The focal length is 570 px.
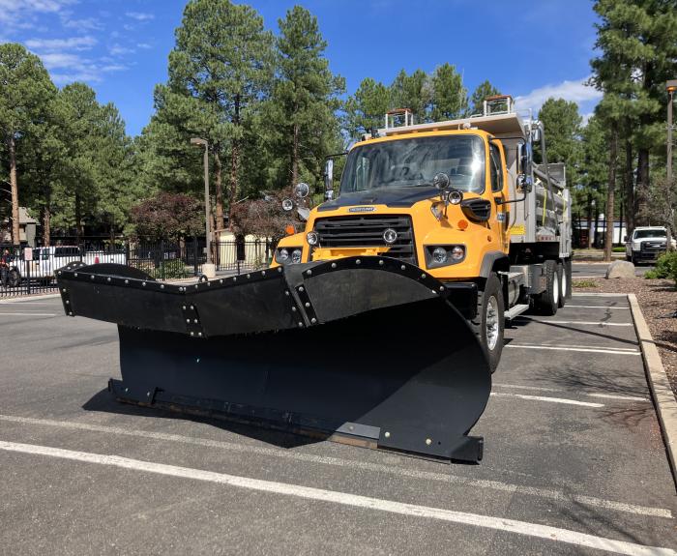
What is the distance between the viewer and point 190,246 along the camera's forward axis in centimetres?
2920

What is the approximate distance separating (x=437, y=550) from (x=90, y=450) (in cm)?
275

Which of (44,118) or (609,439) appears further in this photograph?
(44,118)

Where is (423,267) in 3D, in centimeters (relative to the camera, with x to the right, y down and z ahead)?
(83, -10, 555)

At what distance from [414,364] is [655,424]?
2319 mm

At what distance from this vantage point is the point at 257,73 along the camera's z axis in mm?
39062

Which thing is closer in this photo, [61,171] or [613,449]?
[613,449]

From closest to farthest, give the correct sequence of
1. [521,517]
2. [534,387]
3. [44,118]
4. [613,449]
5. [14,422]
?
1. [521,517]
2. [613,449]
3. [14,422]
4. [534,387]
5. [44,118]

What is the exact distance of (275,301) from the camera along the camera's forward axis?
3559 millimetres

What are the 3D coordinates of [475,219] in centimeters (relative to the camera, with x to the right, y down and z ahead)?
(150, -65, 619)

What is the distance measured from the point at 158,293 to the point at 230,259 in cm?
3321

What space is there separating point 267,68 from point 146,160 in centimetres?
1095

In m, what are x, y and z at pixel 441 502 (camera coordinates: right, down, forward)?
(0.61, 1.34, 3.38)

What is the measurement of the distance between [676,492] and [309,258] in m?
3.83

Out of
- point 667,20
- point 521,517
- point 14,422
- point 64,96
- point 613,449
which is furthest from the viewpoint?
point 64,96

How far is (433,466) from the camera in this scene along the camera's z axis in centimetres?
392

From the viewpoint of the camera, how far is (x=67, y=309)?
4.66 meters

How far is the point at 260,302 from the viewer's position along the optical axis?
11.9ft

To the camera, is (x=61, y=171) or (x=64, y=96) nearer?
(x=61, y=171)

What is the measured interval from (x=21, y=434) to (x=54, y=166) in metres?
37.9

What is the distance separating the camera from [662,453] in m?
4.12

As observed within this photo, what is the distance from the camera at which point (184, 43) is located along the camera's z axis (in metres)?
38.4

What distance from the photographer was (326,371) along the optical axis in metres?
4.43
